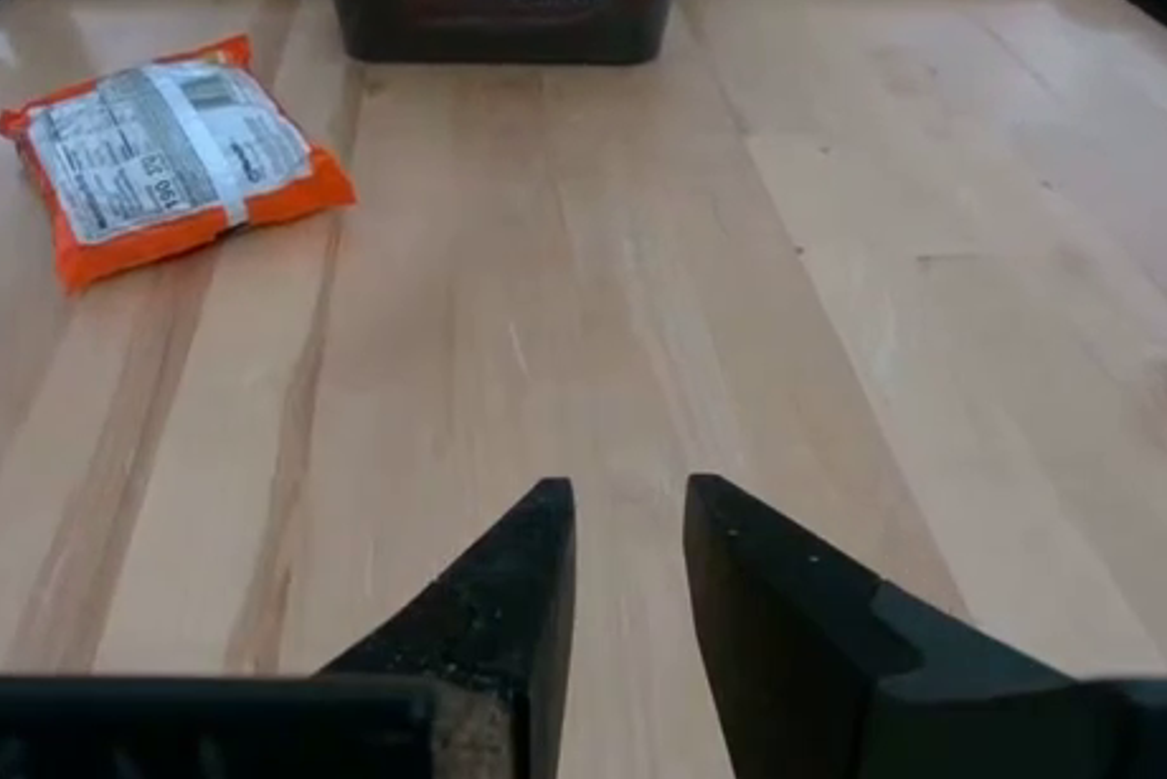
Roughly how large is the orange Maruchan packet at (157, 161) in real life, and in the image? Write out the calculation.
Actual span ≈ 9.6 cm
Opposite edges: (43, 197), (288, 120)
Span in the image = √((288 - 43)² + (197 - 120)²) = 257 px
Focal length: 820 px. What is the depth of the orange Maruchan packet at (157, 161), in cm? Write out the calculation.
Distance = focal length · actual span / span in the image = 820 · 9.6 / 257 = 30.6 cm
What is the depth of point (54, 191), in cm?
30.3
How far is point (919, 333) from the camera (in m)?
0.300
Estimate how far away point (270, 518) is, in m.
0.237
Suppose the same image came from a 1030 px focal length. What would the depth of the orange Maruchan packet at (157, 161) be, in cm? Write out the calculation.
Distance = focal length · actual span / span in the image = 1030 · 9.6 / 257 = 38.5 cm
